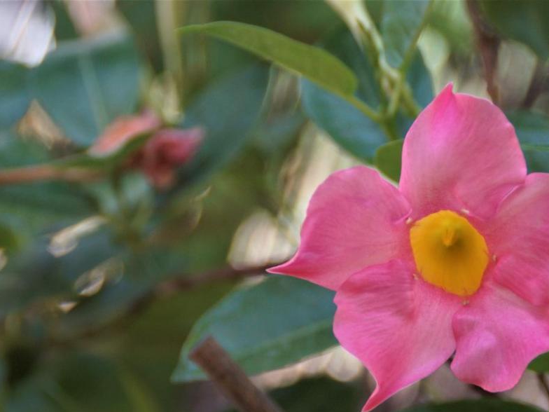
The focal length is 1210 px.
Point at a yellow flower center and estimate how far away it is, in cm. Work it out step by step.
Position in the image: (449, 252)
Edges: (424, 217), (477, 289)
Apparent size = √((477 − 424)² + (289 − 217)²) = 89 px
Physical size ≈ 2.1 cm
Distance = focal length × physical size ÷ apparent size = 1210 × 2.1 ÷ 89 = 28.6 cm
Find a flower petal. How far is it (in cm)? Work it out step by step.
Position in the image: (394, 326)
Edges: (374, 265), (412, 382)
Apparent size = √((412 − 374)² + (382 − 265)²) = 123 px
Physical size ≈ 2.7 cm
Distance = focal length × physical size ÷ apparent size = 1210 × 2.7 ÷ 123 = 26.6 cm
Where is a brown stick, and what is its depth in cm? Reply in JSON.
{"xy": [260, 410], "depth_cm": 31.6}
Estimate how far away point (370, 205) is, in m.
0.266
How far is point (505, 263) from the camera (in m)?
0.269
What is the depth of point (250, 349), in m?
0.340
